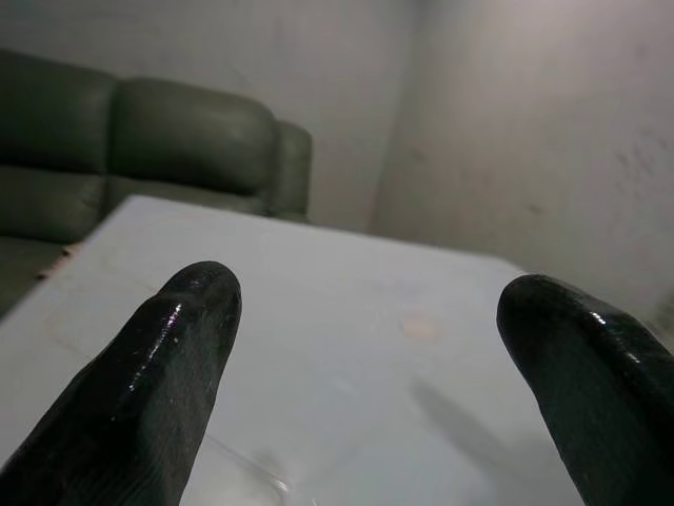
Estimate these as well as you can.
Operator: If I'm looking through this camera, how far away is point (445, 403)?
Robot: 14.3 in
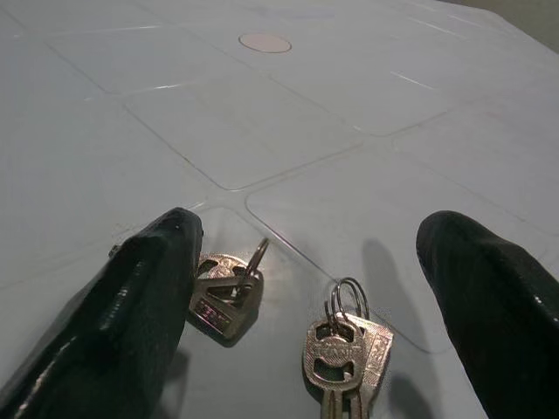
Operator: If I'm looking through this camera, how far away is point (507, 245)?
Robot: 2.9 in
